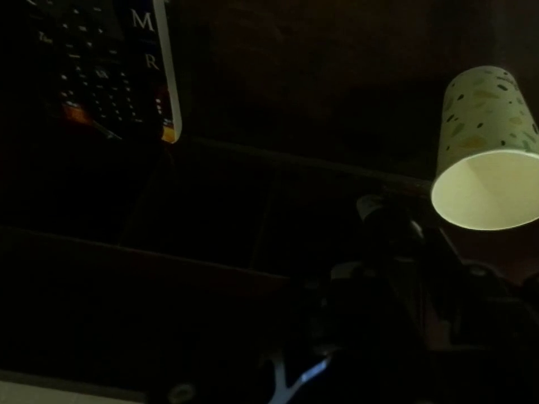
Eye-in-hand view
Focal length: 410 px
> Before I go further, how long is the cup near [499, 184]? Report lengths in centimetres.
around 12.1 cm
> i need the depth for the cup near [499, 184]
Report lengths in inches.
around 12.7 in
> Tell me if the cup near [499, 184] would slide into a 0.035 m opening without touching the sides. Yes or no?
no
